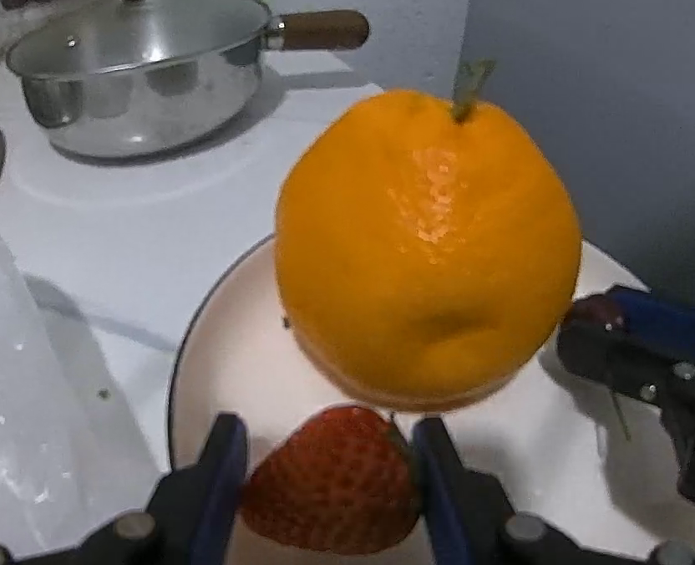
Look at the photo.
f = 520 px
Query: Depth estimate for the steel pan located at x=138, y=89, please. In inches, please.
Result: Depth: 9.1 inches.
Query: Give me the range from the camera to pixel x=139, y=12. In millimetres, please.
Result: 259 millimetres, roughly.
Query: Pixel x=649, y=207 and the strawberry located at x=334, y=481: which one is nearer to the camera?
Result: It's the strawberry located at x=334, y=481.
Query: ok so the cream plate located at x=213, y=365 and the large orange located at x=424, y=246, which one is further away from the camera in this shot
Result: The cream plate is the more distant one.
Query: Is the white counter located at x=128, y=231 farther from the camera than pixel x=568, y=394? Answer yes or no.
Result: yes
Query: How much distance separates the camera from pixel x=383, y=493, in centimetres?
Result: Looks like 9.7 centimetres.
